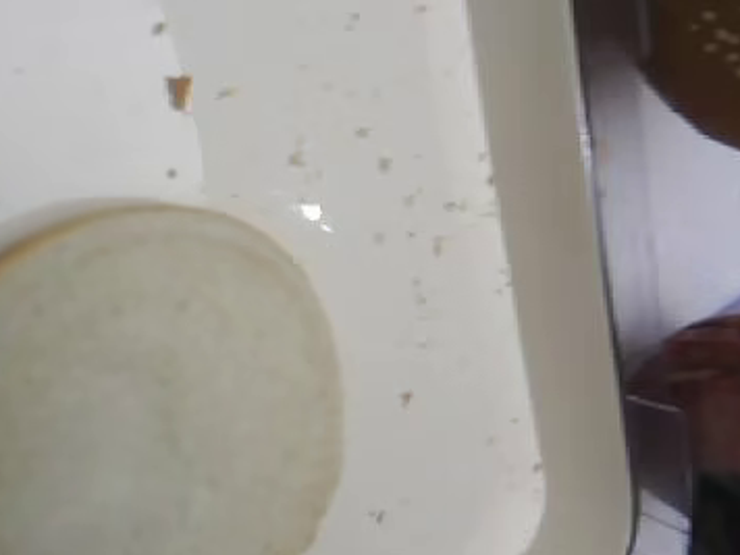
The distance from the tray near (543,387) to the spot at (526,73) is 85 mm.
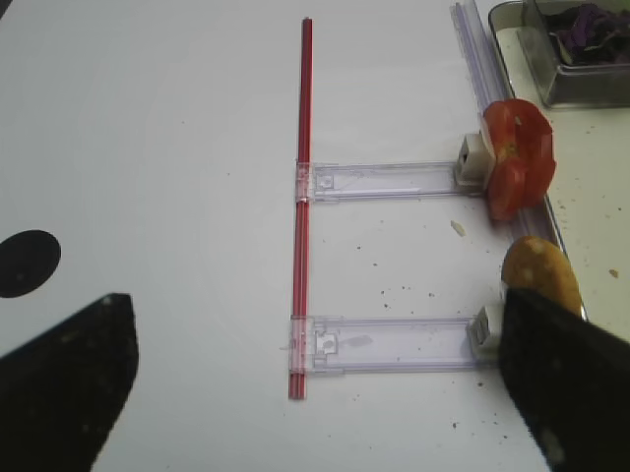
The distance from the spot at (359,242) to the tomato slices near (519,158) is 129 mm.
